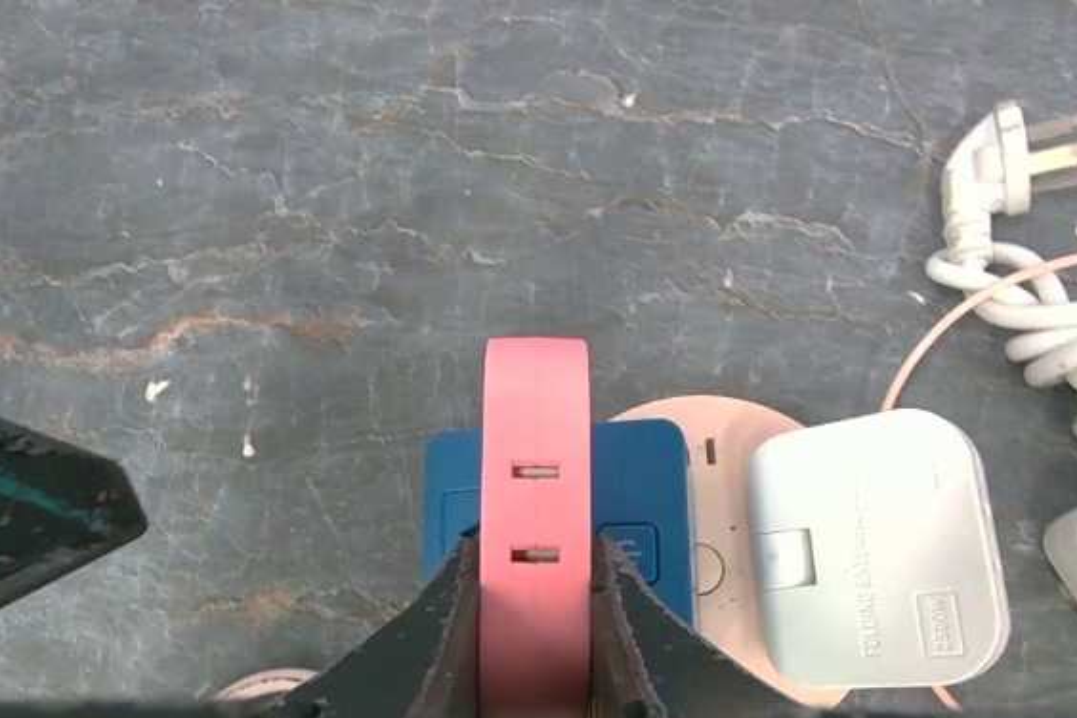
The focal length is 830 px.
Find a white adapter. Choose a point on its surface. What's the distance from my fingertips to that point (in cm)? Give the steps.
Where the fingertips would meet: pixel (537, 554), depth ≈ 15.0 cm
White adapter: pixel (867, 487), depth ≈ 19.5 cm
Forward = object depth - fingertip depth = 19.5 - 15.0 = 4.5 cm
Right of the fingertips ≈ 7.8 cm
Down from the fingertips ≈ -1.0 cm
Distance = √(forward² + right² + down²) = √(4.5² + 7.8² + (-1.0)²) = 9.1 cm
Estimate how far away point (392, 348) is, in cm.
29.5
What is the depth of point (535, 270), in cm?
29.1
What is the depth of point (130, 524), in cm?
12.7
